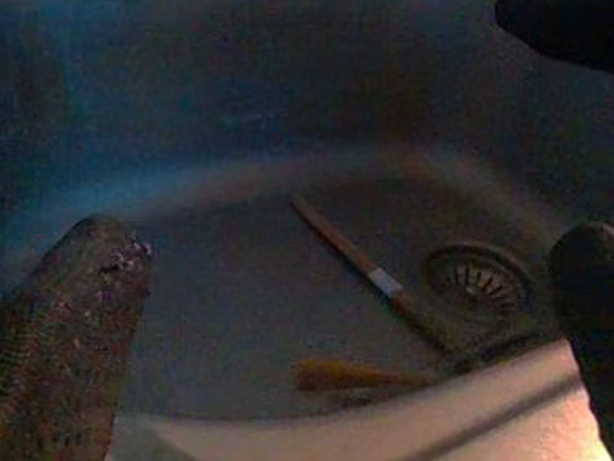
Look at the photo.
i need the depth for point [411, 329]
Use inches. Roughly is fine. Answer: ~17 inches.
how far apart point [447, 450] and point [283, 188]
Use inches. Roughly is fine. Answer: ~15 inches.
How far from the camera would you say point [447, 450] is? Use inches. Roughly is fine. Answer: ~6 inches.
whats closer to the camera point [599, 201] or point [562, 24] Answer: Point [562, 24].
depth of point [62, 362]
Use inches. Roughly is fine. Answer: ~3 inches.
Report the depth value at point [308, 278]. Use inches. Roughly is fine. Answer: ~18 inches.
